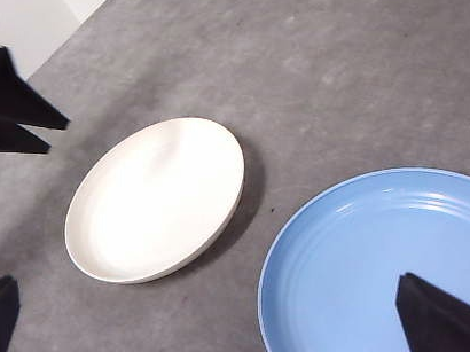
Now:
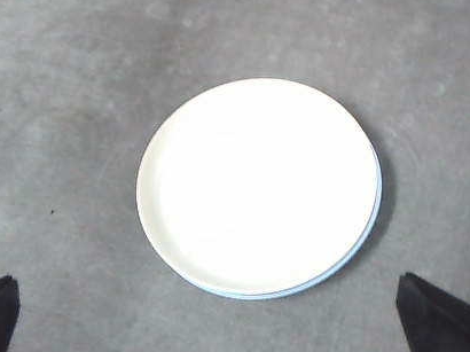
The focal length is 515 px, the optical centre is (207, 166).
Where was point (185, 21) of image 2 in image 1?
[325, 77]
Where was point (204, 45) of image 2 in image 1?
[345, 105]
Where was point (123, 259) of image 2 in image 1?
[224, 345]
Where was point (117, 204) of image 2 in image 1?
[226, 277]
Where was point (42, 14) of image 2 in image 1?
[179, 63]
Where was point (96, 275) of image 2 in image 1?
out of view
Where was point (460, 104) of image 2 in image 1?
out of view
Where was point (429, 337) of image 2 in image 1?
on the gripper
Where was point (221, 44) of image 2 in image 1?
[365, 105]
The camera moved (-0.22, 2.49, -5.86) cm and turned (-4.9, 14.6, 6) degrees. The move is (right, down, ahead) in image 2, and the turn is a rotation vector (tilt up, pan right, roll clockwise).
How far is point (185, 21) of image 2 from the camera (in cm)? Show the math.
Same point in image 1: (325, 77)
Lens distortion: small
With the camera's turn undone = (325, 77) rotated by (4.9, -14.6, -6) degrees = (181, 28)
Shift in y = 28 - 21 = 7 px, too small to triangulate
Depth ≈ 61.1 cm
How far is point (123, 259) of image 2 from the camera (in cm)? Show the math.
Same point in image 1: (224, 345)
Lens distortion: small
With the camera's turn undone = (224, 345) rotated by (4.9, -14.6, -6) degrees = (109, 304)
Shift in y = 304 - 259 = 45 px
Pixels from centre = 304 - 166 = 138 px
Depth = (focal length × move down - pixels from centre × move ahead) / shift = (515 × 2.49 - 138 × (-5.86)) / 45 = (1282.35 - (-808.68)) / 45 = 2091.03 / 45 = 46.5 cm
